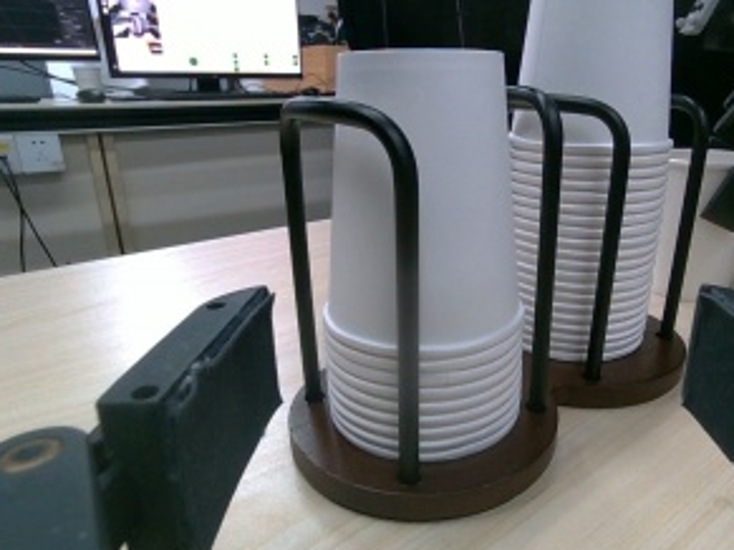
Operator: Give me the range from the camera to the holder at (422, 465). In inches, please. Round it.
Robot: 7 inches
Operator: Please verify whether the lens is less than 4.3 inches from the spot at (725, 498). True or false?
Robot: False
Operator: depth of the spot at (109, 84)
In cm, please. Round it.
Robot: 178 centimetres
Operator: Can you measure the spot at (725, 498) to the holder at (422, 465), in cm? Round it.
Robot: 11 centimetres
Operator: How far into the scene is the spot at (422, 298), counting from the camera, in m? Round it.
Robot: 0.17 metres
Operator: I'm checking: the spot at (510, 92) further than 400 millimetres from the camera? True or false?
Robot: False
